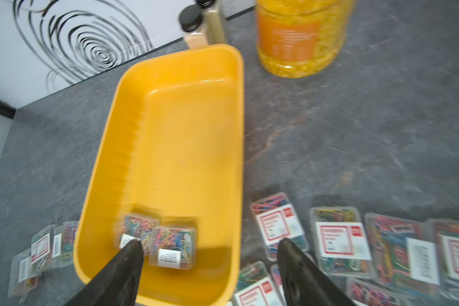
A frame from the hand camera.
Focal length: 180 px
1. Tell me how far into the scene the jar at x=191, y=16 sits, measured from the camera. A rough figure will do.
approximately 30 cm
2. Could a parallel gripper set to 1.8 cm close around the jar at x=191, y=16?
no
